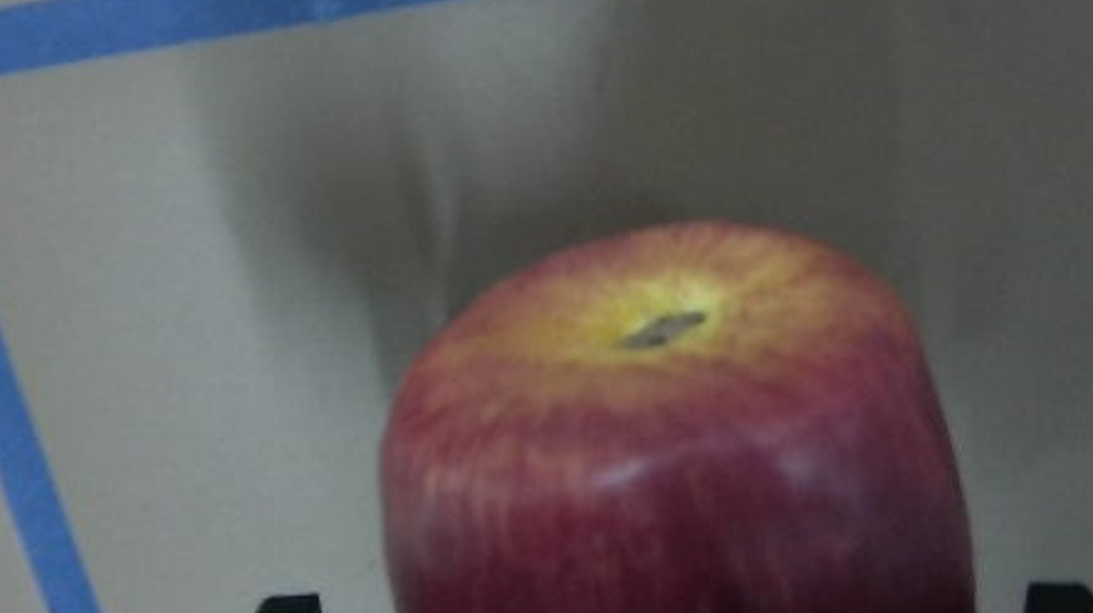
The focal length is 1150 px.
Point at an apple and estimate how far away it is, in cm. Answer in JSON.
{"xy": [678, 547], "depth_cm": 12.3}
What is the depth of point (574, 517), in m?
0.125
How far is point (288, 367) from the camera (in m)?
0.185
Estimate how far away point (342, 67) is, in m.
0.168
